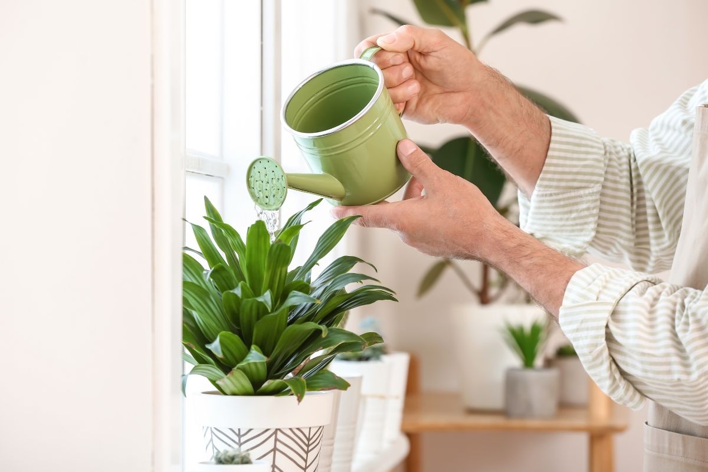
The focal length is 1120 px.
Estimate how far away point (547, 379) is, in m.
2.228
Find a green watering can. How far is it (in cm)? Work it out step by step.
Pixel: (337, 138)
Edge pixels: (272, 209), (383, 76)
Size in pixels = sqrt((383 - 272)^2 + (209 - 76)^2) = 173 px
True size: about 18.8 cm
Depth = focal length * true size / size in pixels = 1120 * 18.8 / 173 = 121.7 cm
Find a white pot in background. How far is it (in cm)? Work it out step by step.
Pixel: (485, 350)
Edge pixels: (474, 408), (495, 305)
Size in pixels = sqrt((495 - 474)^2 + (408 - 305)^2) = 105 px
True size: about 21.7 cm
Depth = focal length * true size / size in pixels = 1120 * 21.7 / 105 = 231.5 cm
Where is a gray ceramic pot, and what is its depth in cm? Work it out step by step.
Pixel: (531, 393)
Edge pixels: (504, 402), (559, 382)
Size in pixels = sqrt((559 - 504)^2 + (402 - 382)^2) = 59 px
True size: about 11.6 cm
Depth = focal length * true size / size in pixels = 1120 * 11.6 / 59 = 220.2 cm
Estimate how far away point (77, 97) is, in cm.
100.6
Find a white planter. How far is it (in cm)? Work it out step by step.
Pixel: (367, 403)
Edge pixels: (364, 361), (371, 457)
Size in pixels = sqrt((371 - 364)^2 + (457 - 361)^2) = 96 px
True size: about 15.1 cm
Depth = focal length * true size / size in pixels = 1120 * 15.1 / 96 = 176.2 cm
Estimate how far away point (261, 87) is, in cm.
169.7
